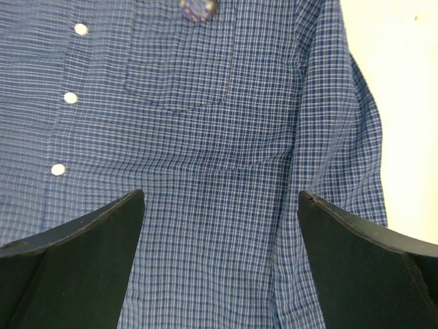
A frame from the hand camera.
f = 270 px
Which way is the pocket at pixel (x=182, y=64) from the gripper, left or right? Reply in plain English.

The lateral correction needed for the pocket at pixel (x=182, y=64) is to the left.

How far in the gripper's pointing direction does the pocket at pixel (x=182, y=64) lie beyond the fingertips? Reply in plain English.

Along the tool axis, the pocket at pixel (x=182, y=64) sits beyond the tool tip by 20cm.

